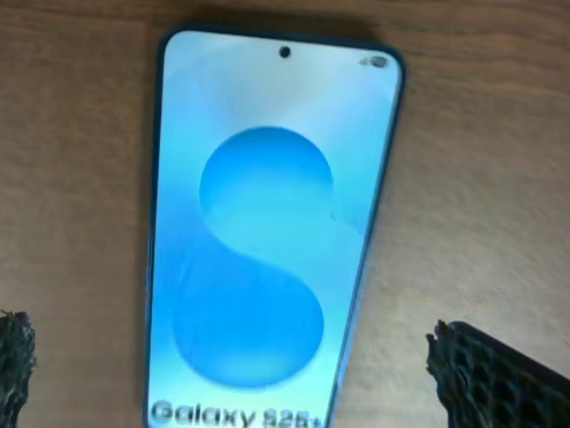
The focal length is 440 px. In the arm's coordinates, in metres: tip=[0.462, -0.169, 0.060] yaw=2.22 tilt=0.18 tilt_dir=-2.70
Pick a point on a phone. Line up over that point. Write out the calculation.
Phone: pixel (276, 102)
Where the gripper would land: (232, 239)
Gap right in the image ~ 0.013 m
Gap up in the image ~ 0.048 m
Image right, in the arm's axes = (cos(yaw), sin(yaw)) = (cos(2.22), sin(2.22)) = (-0.605, 0.797)
Image up, in the arm's axes = (-sin(yaw), cos(yaw)) = (-0.797, -0.605)
Move = gap right * image right + gap up * image up = 0.013 * (-0.605, 0.797) + 0.048 * (-0.797, -0.605) = (-0.046, -0.019) m
Goal = tip + move = (0.462, -0.169) + (-0.046, -0.019) = (0.416, -0.188) m
Distance to move = sqrt((-0.046)**2 + (-0.019)**2) = 0.050 m
Lined up before moving (within 0.02 m)? 0.050 >= 0.02, so no
